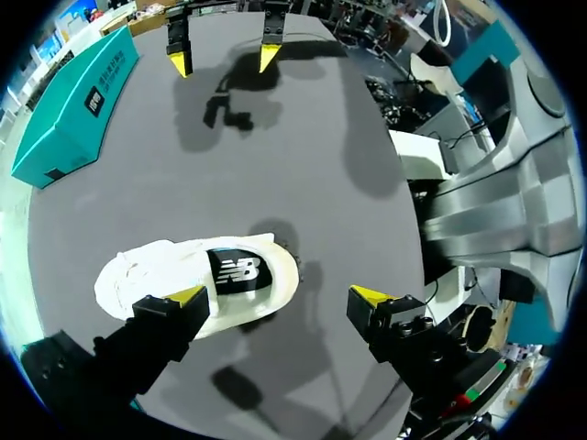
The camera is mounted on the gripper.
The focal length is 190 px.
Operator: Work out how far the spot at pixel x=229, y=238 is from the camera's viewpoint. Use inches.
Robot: Maybe 7.2 inches.
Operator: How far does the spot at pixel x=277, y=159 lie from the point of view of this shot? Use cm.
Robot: Roughly 29.4 centimeters.
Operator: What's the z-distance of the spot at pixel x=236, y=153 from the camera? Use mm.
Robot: It's roughly 284 millimeters from the lens.
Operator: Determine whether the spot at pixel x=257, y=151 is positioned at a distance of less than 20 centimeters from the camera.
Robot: nope
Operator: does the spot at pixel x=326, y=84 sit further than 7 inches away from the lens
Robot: yep
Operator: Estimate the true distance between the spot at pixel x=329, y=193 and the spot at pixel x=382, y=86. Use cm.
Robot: ~198.9 centimeters
